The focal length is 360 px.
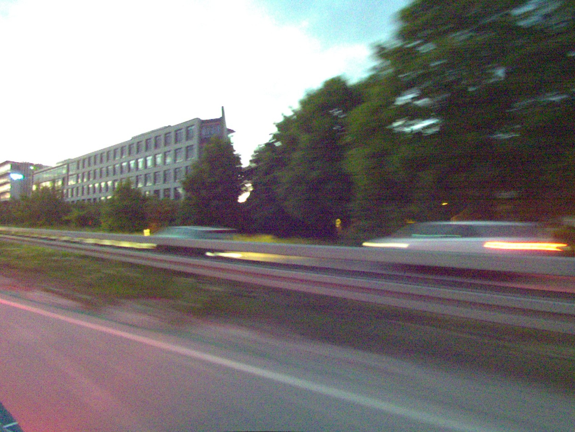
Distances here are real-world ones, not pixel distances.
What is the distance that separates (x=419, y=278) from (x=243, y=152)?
103 feet

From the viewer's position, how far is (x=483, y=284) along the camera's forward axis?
9.08 meters

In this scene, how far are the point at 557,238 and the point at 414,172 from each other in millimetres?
7789

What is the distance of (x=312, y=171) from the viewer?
24659mm

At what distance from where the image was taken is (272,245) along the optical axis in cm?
667

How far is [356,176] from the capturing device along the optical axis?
22460 mm

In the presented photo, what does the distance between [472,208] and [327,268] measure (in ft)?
24.7

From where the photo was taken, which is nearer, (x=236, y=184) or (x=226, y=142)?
(x=236, y=184)

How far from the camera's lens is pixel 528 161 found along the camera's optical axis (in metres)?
14.8

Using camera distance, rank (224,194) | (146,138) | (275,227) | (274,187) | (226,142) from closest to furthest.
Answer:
(274,187) → (224,194) → (226,142) → (275,227) → (146,138)

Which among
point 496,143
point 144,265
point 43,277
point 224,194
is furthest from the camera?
point 224,194

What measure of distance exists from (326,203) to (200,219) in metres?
21.1

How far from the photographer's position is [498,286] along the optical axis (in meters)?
8.81

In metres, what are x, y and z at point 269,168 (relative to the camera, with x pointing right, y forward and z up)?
(-1.75, 33.80, 4.35)

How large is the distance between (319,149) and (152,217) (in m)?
34.5

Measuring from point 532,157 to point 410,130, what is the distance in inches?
184

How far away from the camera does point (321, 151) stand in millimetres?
25030

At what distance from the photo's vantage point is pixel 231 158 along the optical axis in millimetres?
40637

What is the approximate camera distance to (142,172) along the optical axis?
232ft

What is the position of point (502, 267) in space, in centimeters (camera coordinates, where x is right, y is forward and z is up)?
(252, 439, -59)

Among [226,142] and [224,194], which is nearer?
[224,194]

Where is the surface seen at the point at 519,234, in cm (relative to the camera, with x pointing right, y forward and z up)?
(605, 978, -46)

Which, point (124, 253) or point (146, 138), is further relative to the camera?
point (146, 138)
